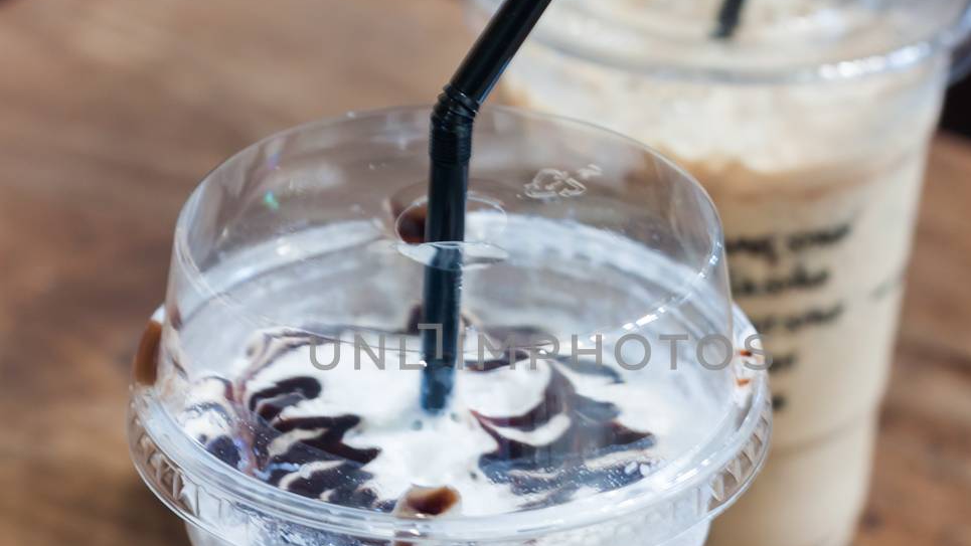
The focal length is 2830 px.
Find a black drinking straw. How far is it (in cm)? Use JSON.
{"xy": [480, 85], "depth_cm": 44.3}
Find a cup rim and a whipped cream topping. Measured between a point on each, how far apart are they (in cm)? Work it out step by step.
Cup rim: at (253, 497), depth: about 43.9 cm
Whipped cream topping: at (416, 450), depth: about 45.6 cm
Offset in the image plane: about 2.5 cm
Depth offset = 45.6 - 43.9 = 1.7 cm
Distance = sqrt(offset in the image plane^2 + depth offset^2) = sqrt(2.5^2 + 1.7^2) = 3.0 cm
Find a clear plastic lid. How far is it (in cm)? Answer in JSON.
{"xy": [536, 344], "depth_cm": 44.9}
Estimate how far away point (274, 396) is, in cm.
46.4
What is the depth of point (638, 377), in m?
0.47
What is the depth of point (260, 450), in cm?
45.0
